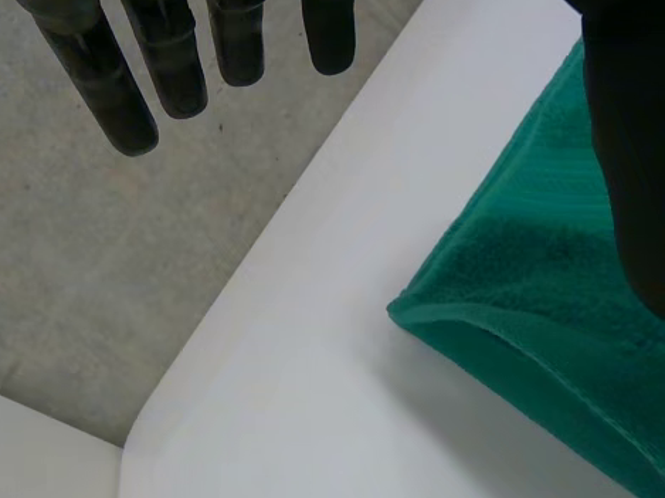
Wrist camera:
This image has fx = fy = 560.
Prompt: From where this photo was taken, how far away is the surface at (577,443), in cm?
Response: ~15.9 centimetres

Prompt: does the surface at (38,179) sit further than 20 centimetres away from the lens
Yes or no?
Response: yes

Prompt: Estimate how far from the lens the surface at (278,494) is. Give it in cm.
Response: ~28.0 centimetres

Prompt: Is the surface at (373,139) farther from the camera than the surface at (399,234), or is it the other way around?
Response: the surface at (373,139)

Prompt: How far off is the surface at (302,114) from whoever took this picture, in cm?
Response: ~61.7 centimetres

